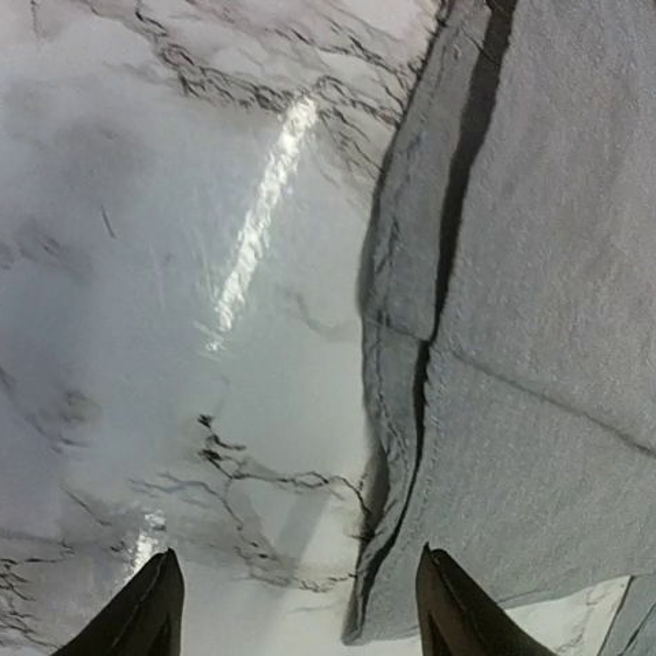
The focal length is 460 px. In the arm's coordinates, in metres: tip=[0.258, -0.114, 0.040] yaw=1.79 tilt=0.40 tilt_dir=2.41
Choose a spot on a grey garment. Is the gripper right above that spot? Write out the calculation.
Grey garment: pixel (558, 463)
Going straight down, the gripper lands at: (259, 500)
Offset right in the picture ≈ 0.127 m
Offset up in the picture ≈ -0.018 m, ignoring height (the point only appears above the landing spot because of the viewpoint)
Picture right, in the arm's axes = (cos(yaw), sin(yaw)) = (cos(1.79), sin(1.79)) = (-0.217, 0.976)
Picture up, in the arm's axes = (-sin(yaw), cos(yaw)) = (-0.976, -0.217)
Move = offset right · picture right + offset up · picture up = 0.127 · (-0.217, 0.976) + (-0.018) · (-0.976, -0.217) = (-0.010, 0.128) m
Target = tip + move = (0.258, -0.114) + (-0.010, 0.128) = (0.248, 0.014) m
Distance to move = √((-0.010)² + 0.128²) = 0.128 m
Lined up (within 0.02 m)? 0.128 ≥ 0.02, so no
